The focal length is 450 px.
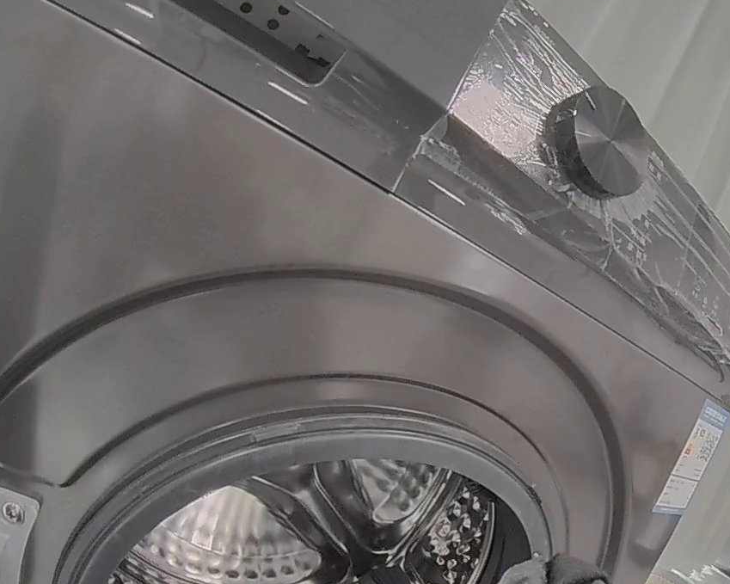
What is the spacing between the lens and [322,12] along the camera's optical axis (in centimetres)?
15.5

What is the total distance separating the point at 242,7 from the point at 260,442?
0.17 meters

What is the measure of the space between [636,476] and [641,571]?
0.13m

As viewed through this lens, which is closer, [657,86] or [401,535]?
[401,535]

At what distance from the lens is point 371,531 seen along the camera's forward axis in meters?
0.56

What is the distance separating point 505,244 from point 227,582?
0.52 meters

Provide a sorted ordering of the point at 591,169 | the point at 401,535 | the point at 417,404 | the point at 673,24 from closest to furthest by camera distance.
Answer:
the point at 591,169 → the point at 417,404 → the point at 401,535 → the point at 673,24

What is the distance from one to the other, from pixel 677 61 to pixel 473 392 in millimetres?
1051

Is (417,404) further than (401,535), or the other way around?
(401,535)

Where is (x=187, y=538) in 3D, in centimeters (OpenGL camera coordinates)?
(-21.9, -26.7, -48.2)

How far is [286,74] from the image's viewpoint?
0.17m

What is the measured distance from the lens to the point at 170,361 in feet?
0.60

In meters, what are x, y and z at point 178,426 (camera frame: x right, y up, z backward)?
(-0.081, -0.053, -0.189)

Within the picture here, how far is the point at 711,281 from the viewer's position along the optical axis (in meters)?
0.25

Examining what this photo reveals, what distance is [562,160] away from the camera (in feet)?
0.64

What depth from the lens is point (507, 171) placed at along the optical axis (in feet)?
0.62

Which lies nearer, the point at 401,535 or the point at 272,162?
the point at 272,162

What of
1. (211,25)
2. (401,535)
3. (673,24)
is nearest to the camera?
(211,25)

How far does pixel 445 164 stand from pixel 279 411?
0.13 meters

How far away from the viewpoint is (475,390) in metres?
0.23

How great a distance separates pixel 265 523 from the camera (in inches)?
20.23

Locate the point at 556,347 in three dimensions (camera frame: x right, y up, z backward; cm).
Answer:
(10.1, -2.9, -22.4)

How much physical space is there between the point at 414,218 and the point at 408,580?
1.687ft
